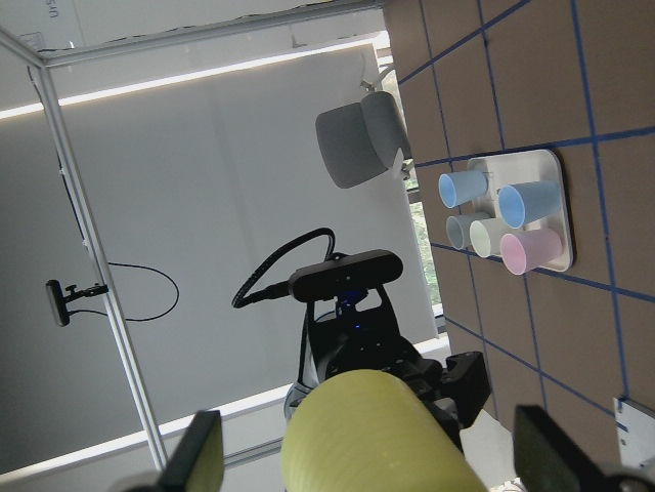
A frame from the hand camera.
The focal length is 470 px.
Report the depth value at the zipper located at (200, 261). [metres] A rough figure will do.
Not in view.
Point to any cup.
(367, 431)
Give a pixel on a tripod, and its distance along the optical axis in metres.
Can't see any tripod.
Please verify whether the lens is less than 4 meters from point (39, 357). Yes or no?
Yes.
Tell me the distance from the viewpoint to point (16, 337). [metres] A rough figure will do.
2.4
